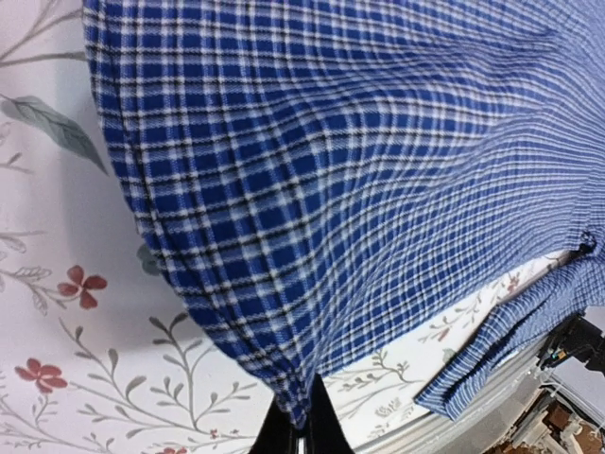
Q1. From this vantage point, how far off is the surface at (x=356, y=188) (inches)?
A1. 3.5 in

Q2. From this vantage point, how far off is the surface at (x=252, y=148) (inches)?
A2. 3.0 in

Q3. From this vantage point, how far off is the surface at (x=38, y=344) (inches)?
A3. 3.1 in

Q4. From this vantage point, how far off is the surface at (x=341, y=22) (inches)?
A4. 3.2 in

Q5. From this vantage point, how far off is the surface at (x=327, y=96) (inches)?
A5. 3.1 in

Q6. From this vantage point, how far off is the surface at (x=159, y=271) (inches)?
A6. 3.5 in

